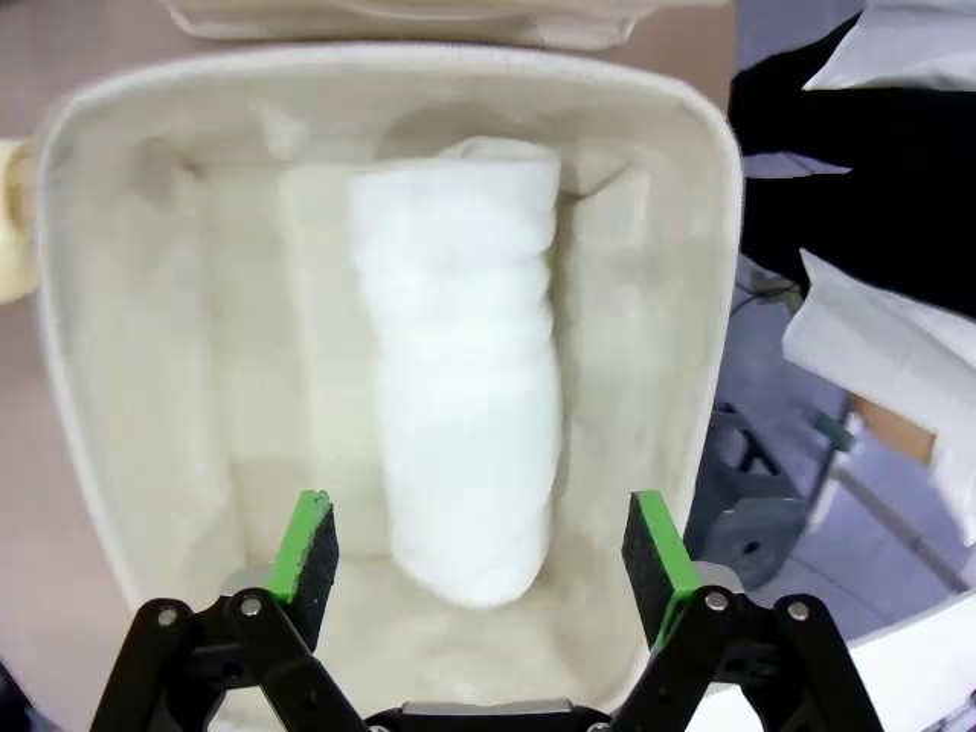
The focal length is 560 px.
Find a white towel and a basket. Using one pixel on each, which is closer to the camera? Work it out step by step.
White towel: at (458, 412), depth ≈ 21.1 cm
Basket: at (69, 307), depth ≈ 14.3 cm
Compare the depths: 14.3 < 21.1
Closer to the camera: basket
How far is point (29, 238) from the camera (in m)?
0.220
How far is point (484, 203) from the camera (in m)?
0.177
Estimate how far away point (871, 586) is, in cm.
160.3
